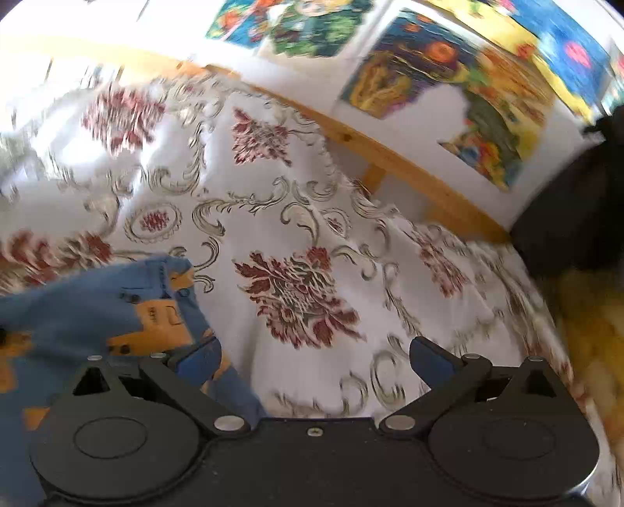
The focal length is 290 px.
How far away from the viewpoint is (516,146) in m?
0.578

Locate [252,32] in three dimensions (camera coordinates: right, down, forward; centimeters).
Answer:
(-19.1, -70.5, 64.3)

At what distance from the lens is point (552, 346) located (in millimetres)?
300

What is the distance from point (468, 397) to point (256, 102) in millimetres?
609

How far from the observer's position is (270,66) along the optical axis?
0.674m

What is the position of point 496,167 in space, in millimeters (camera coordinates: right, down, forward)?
(463, -259, 616)

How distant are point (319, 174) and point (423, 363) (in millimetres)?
434

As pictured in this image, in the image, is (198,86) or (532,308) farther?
(198,86)

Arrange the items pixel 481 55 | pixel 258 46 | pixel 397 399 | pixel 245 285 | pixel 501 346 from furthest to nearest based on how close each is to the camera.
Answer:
pixel 258 46, pixel 481 55, pixel 501 346, pixel 245 285, pixel 397 399

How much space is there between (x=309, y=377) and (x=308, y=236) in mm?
215

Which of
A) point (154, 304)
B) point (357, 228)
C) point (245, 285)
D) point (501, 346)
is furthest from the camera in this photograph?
point (357, 228)

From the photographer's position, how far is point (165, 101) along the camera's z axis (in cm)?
39.6

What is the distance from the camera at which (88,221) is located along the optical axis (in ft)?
0.738

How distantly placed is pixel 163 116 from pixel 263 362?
41.6cm

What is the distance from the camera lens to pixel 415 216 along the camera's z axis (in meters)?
0.665

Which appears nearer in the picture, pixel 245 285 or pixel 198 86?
pixel 245 285

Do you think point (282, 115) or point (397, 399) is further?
point (282, 115)

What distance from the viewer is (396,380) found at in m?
0.266

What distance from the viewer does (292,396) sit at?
0.201 metres

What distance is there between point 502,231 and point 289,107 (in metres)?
0.577

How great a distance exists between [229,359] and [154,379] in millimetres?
135

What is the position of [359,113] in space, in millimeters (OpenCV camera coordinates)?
(109, -397, 667)

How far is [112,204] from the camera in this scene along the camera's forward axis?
0.848ft
